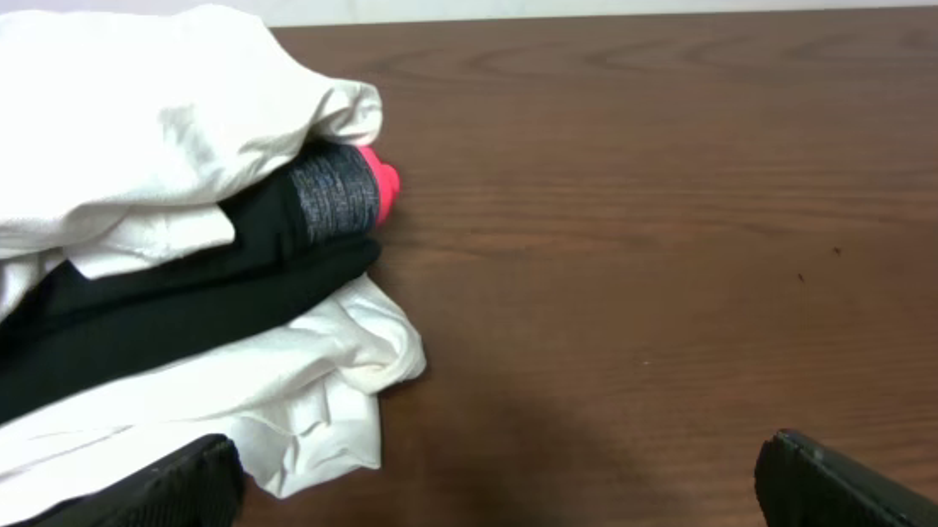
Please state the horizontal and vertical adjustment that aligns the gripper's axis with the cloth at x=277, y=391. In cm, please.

8.5 left and 6.2 down

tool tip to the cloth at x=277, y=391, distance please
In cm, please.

14.2

